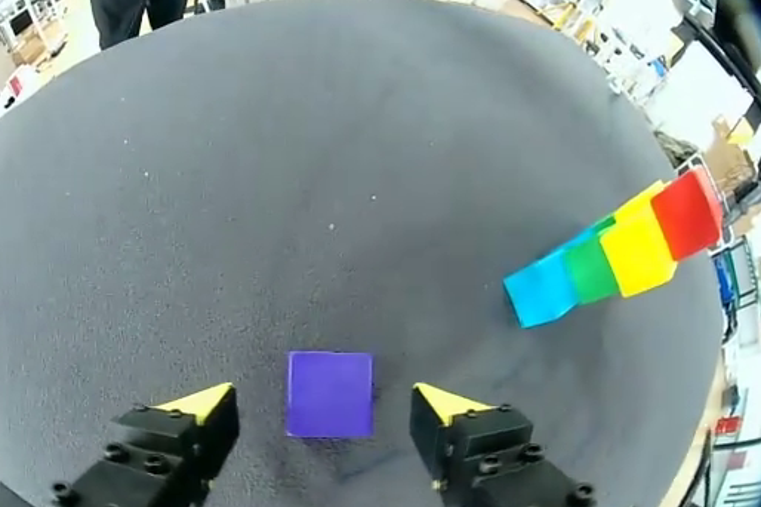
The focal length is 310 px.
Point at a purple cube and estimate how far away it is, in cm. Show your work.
Pixel: (329, 392)
Endpoints: (286, 394), (372, 394)
Size in pixels = 372 − 286 = 86 px
Physical size ≈ 2.9 cm
Depth = focal length × physical size ÷ size in pixels = 310 × 2.9 ÷ 86 = 10.5 cm
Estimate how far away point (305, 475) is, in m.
0.114
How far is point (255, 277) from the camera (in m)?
0.136
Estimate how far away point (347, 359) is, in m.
0.102
